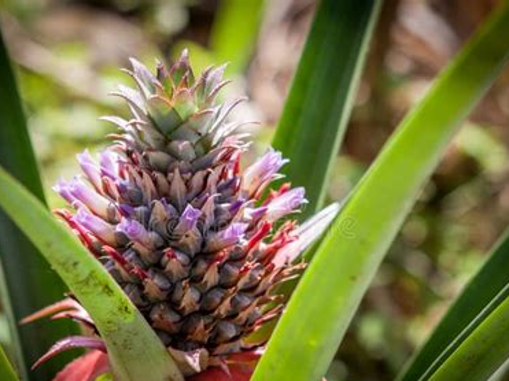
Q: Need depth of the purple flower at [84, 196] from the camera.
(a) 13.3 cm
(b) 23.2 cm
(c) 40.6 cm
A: c
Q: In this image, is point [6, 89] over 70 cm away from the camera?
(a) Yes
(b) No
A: b
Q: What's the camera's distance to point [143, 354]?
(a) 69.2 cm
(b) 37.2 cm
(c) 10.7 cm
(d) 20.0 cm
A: b
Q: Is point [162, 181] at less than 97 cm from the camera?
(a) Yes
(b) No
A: a
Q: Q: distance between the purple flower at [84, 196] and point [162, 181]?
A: 2.6 cm
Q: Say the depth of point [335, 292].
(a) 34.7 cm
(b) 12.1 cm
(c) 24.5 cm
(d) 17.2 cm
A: a
